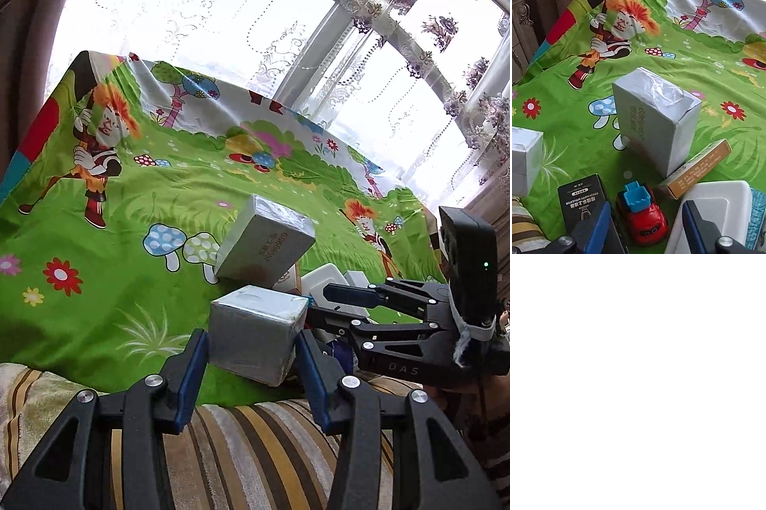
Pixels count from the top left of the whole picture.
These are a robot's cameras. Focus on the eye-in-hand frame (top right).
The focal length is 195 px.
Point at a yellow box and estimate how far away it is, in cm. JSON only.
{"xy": [697, 168], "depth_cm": 16.9}
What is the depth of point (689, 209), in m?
0.10
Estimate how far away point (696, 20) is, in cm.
36.9
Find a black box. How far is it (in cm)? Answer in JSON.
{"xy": [587, 205], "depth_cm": 14.3}
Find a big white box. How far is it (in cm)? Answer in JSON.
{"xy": [660, 121], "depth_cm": 13.4}
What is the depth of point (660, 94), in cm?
13.6
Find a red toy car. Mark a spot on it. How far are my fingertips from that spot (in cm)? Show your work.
Where the fingertips would meet: pixel (648, 206), depth ≈ 12.9 cm
Red toy car: pixel (643, 218), depth ≈ 14.4 cm
Forward = object depth − fingertip depth = 14.4 − 12.9 = 1.5 cm
Right of the fingertips ≈ -0.3 cm
Down from the fingertips ≈ 1.4 cm
Distance = √(forward² + right² + down²) = √(1.5² + (-0.3)² + 1.4²) = 2.1 cm
